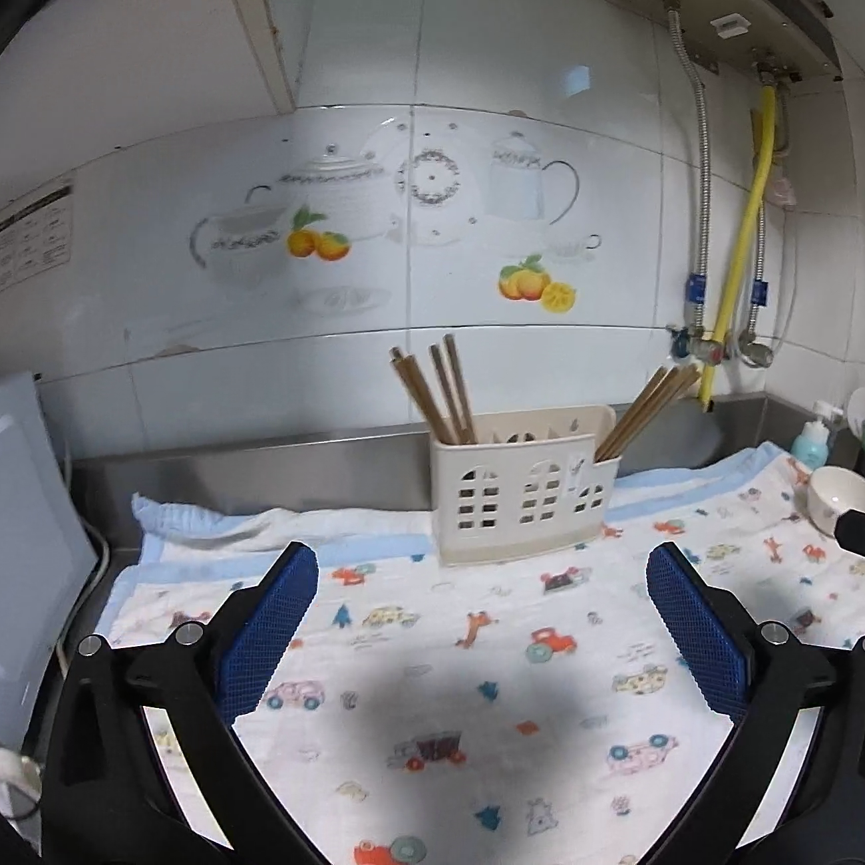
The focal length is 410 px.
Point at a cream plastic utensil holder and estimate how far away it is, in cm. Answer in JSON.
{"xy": [520, 494], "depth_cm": 38.4}
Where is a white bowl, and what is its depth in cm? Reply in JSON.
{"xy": [831, 503], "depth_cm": 39.6}
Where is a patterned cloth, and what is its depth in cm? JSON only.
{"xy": [520, 710], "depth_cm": 25.3}
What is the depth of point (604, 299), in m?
0.480
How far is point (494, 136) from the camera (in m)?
0.362
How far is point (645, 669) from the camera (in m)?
0.281
